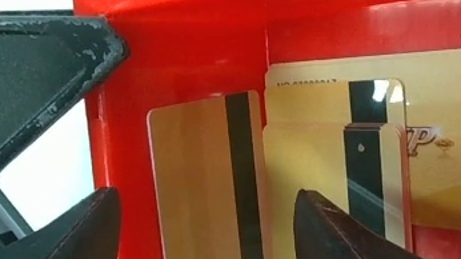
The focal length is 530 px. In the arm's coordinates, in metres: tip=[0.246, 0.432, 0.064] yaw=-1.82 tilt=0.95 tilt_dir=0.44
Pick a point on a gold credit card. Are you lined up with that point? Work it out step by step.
Gold credit card: pixel (207, 142)
Spot straight below the gripper: (311, 163)
Gap right in the image ≈ -0.021 m
Gap up in the image ≈ 0.010 m
Image right, in the arm's axes = (cos(yaw), sin(yaw)) = (cos(-1.82), sin(-1.82)) = (-0.247, -0.969)
Image up, in the arm's axes = (-sin(yaw), cos(yaw)) = (0.969, -0.247)
Move = gap right · image right + gap up · image up = -0.021 · (-0.247, -0.969) + 0.010 · (0.969, -0.247) = (0.015, 0.018) m
Goal = tip + move = (0.246, 0.432) + (0.015, 0.018) = (0.261, 0.450) m
Distance to move = √(0.015² + 0.018²) = 0.023 m
Lined up (within 0.02 m)? 0.023 ≥ 0.02, so no
